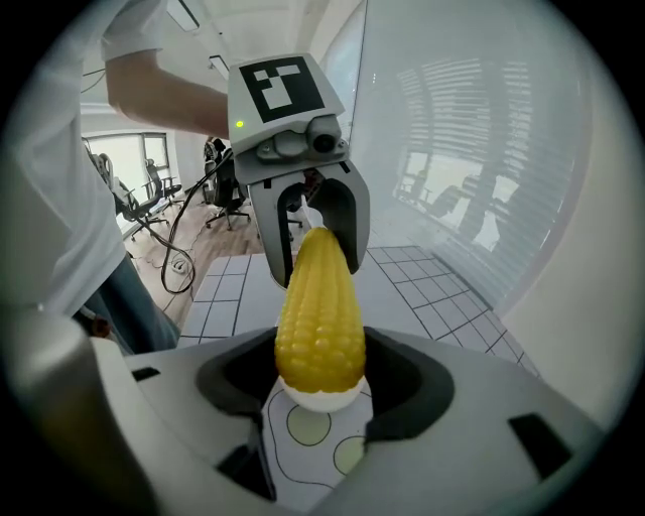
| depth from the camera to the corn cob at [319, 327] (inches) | 2.6 |
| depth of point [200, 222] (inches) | 82.6 |
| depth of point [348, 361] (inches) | 2.3 |
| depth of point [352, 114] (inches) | 29.6 |
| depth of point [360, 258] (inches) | 5.7 |
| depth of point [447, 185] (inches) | 13.3 |
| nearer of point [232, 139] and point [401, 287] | point [232, 139] |
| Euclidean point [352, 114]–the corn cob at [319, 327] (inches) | 45.9 |
